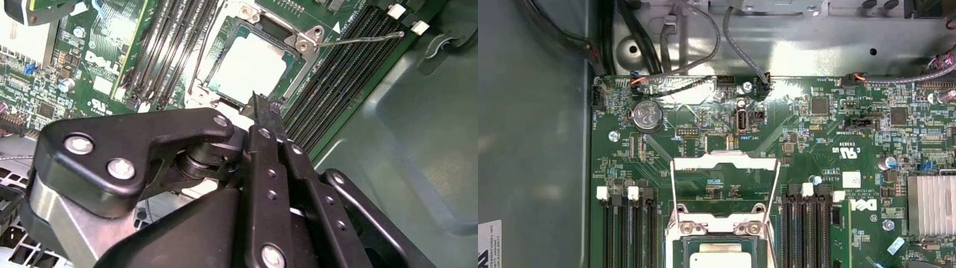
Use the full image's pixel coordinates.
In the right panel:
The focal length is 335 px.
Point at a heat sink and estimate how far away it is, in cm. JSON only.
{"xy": [942, 204], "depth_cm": 23.0}
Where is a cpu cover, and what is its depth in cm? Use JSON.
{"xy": [725, 156], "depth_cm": 18.1}
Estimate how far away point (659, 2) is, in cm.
25.4
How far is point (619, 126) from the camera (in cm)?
23.6
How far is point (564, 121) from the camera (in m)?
0.199
